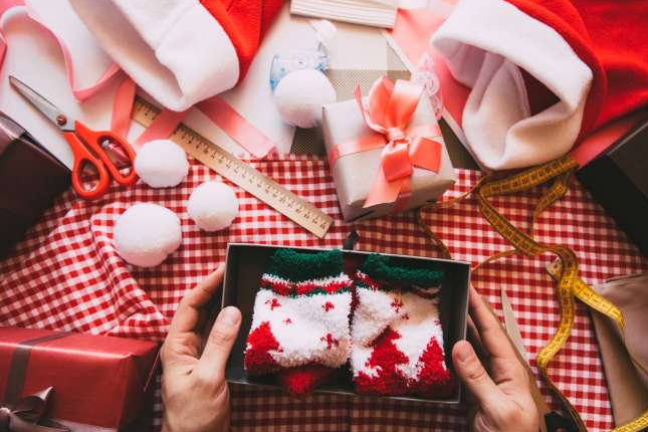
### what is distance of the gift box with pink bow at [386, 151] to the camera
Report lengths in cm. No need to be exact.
About 49 centimetres.

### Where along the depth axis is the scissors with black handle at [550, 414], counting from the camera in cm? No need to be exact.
Approximately 53 centimetres.

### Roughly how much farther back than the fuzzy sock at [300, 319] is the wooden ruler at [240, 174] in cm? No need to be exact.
By about 12 centimetres.

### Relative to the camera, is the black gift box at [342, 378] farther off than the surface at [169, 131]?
no

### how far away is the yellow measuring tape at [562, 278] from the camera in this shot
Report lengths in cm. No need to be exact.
Somewhere near 56 centimetres.

